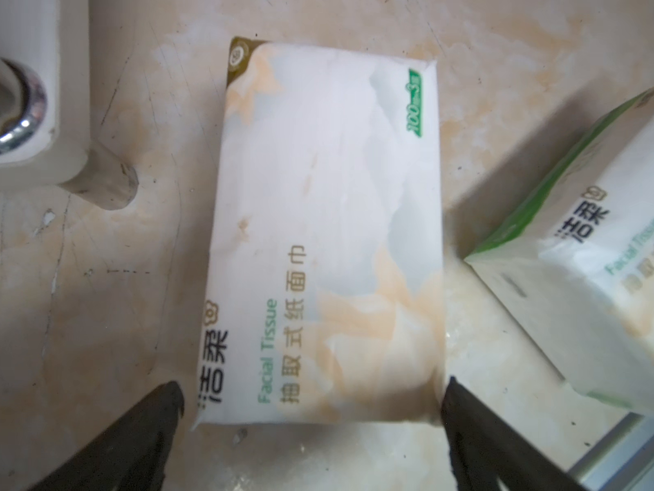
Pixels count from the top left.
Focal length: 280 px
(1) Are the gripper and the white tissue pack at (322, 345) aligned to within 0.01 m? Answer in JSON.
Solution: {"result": false}
